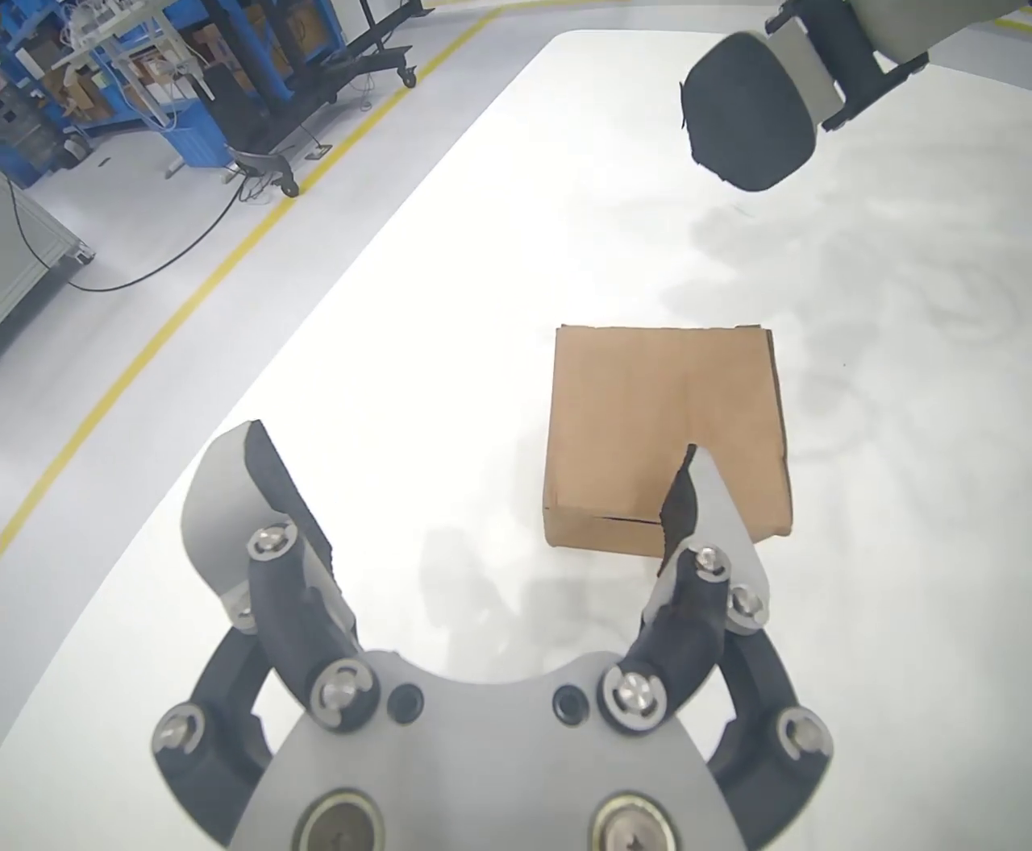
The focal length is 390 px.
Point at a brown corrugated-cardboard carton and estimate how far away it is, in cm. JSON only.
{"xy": [632, 394], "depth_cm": 14.7}
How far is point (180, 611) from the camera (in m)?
0.225
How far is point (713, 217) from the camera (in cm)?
28.9
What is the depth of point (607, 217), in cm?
31.0
